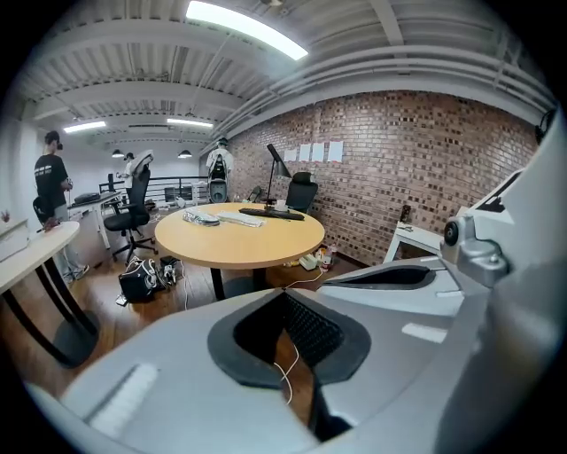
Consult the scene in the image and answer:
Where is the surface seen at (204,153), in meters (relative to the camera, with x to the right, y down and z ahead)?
(-3.212, -2.933, 4.676)

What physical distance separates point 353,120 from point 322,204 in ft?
4.321

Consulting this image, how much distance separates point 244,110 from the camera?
2.602 m

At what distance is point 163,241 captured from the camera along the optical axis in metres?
0.420

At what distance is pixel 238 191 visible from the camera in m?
4.067

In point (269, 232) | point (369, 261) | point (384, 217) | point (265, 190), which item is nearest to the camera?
point (269, 232)

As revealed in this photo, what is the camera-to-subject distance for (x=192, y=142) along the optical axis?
4.235m

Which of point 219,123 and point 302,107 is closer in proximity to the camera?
point 302,107

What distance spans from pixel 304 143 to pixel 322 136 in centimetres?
37.1

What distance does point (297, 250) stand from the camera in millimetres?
500

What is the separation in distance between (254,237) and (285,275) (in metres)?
1.066

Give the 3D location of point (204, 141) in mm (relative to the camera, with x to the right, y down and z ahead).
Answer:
(-3176, -3408, 4476)

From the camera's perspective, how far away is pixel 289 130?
89.42 inches

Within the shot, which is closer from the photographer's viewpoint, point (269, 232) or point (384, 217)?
point (269, 232)

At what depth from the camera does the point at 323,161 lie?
1897mm

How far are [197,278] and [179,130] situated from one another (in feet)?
17.902

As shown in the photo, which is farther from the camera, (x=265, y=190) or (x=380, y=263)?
(x=265, y=190)

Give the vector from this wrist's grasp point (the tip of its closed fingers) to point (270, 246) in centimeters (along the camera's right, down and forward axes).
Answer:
(-5.2, 3.1, 39.4)

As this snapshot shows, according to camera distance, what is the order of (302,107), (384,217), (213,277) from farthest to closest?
(302,107)
(384,217)
(213,277)

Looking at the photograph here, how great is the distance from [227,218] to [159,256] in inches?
59.75

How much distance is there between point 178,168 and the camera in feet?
13.816

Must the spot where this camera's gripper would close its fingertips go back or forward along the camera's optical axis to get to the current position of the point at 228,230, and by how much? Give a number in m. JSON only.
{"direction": "forward", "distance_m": 0.500}

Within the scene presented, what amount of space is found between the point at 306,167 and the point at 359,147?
0.910 m

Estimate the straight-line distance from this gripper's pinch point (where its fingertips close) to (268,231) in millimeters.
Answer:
542

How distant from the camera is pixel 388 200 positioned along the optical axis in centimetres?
135.0

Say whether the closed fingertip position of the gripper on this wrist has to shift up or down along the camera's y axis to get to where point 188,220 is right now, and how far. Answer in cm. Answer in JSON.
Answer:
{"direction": "up", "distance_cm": 7.8}

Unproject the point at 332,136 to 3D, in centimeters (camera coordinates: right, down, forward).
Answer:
(74.9, -130.6, 170.6)
